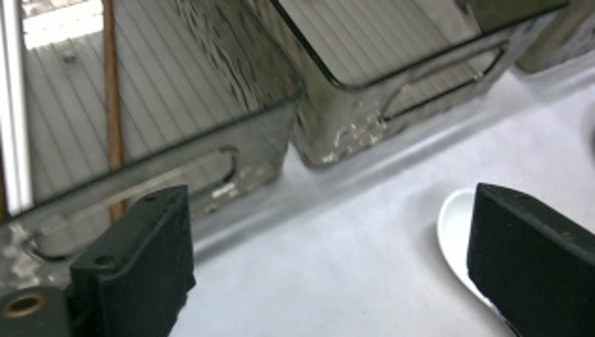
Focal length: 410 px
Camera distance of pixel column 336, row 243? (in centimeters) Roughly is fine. About 22 centimeters.
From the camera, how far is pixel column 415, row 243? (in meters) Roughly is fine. Looks like 0.23 meters.
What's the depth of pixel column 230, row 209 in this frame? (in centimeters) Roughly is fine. 22 centimeters from the camera.
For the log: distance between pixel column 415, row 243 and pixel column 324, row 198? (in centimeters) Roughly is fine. Around 6 centimeters.
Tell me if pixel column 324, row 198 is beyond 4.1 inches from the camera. Yes
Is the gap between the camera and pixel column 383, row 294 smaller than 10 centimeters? No
